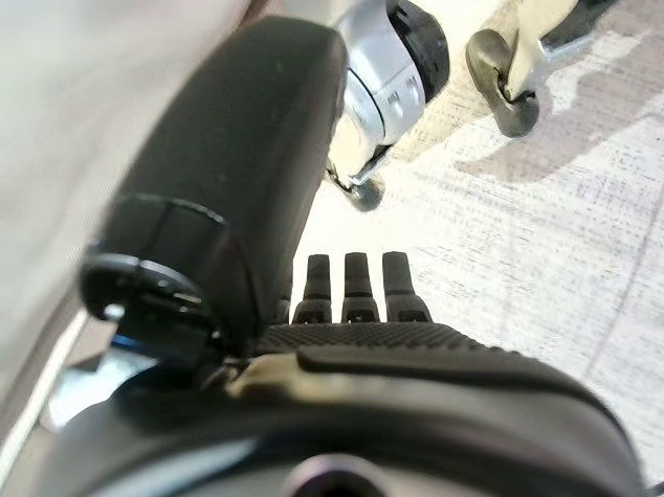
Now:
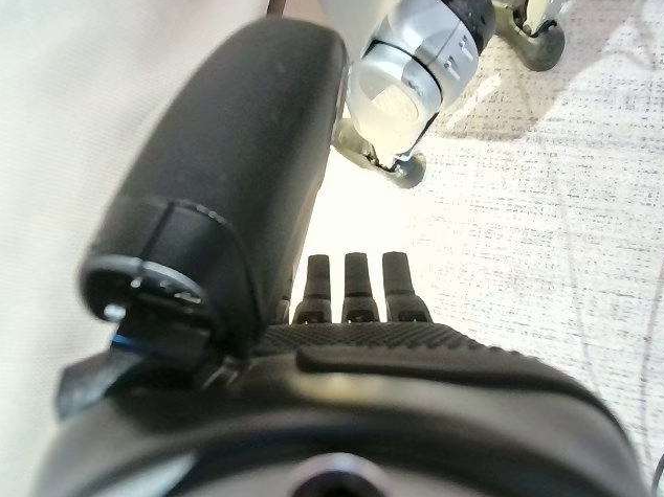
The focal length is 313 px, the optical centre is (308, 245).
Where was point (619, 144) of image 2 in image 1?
[559, 227]
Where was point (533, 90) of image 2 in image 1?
[498, 153]
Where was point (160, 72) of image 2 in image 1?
[110, 39]
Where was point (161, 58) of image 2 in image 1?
[115, 25]
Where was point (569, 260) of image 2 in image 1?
[484, 320]
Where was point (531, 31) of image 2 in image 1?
[510, 97]
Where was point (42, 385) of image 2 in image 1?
out of view
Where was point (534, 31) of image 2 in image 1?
[513, 98]
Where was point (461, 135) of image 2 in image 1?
[422, 177]
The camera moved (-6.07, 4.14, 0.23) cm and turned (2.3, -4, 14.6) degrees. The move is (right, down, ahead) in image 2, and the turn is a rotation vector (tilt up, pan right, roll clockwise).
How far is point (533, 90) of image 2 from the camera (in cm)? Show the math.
In image 1: (498, 153)
Lens distortion: small
Without the rotation = (498, 153) rotated by (-2.3, 4, -14.6) degrees = (497, 114)
Shift in x = 497 - 533 = -36 px
Pixels from centre = 497 - 308 = 189 px
Depth = (focal length × move right - pixels from centre × move ahead) / shift = (313 × (-6.07) - 189 × 0.23) / (-36) = (-1899.91 - 43.47) / (-36) = -1943.38 / (-36) = 54.0 cm
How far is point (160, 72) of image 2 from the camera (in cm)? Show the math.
In image 1: (110, 39)
Lens distortion: small
Without the rotation = (110, 39) rotated by (-2.3, 4, -14.6) degrees = (103, 115)
Shift in x = 103 - 160 = -57 px
Pixels from centre = 103 - 308 = -205 px
Depth = (focal length × move right - pixels from centre × move ahead) / shift = (313 × (-6.07) - (-205) × 0.23) / (-57) = (-1899.91 - (-47.15)) / (-57) = -1852.76 / (-57) = 32.5 cm
